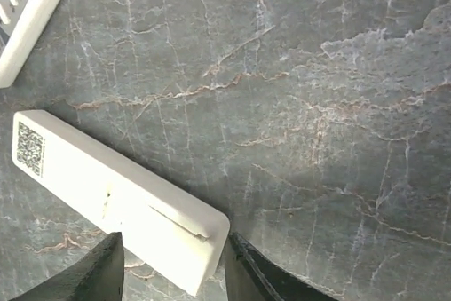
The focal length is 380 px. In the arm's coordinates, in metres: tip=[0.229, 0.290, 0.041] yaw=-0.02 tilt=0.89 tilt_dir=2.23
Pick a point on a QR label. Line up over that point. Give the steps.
QR label: at (29, 151)
Spot straight below the gripper: (198, 228)
Error right in the image: about -0.120 m
Error up in the image: about 0.024 m
Image right, in the arm's axes = (cos(yaw), sin(yaw)) = (cos(-0.02), sin(-0.02)) = (1.000, -0.020)
Image up, in the arm's axes = (-sin(yaw), cos(yaw)) = (0.020, 1.000)
Move = error right * image right + error up * image up = -0.120 * (1.000, -0.020) + 0.024 * (0.020, 1.000) = (-0.120, 0.026) m
Target = tip + move = (0.229, 0.290) + (-0.120, 0.026) = (0.109, 0.316) m
Length of the move = sqrt((-0.120)^2 + 0.026^2) = 0.123 m
Lined up to begin with (within 0.02 m)? 0.123 >= 0.02, so no
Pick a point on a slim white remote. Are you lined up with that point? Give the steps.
Slim white remote: at (11, 6)
Spot straight below the gripper: (198, 228)
Error right in the image: about -0.129 m
Error up in the image: about 0.104 m
Image right, in the arm's axes = (cos(yaw), sin(yaw)) = (cos(-0.02), sin(-0.02)) = (1.000, -0.020)
Image up, in the arm's axes = (-sin(yaw), cos(yaw)) = (0.020, 1.000)
Move = error right * image right + error up * image up = -0.129 * (1.000, -0.020) + 0.104 * (0.020, 1.000) = (-0.127, 0.107) m
Target = tip + move = (0.229, 0.290) + (-0.127, 0.107) = (0.102, 0.397) m
Length of the move = sqrt((-0.127)^2 + 0.107^2) = 0.166 m
Lined up (within 0.02 m)? 0.166 >= 0.02, so no
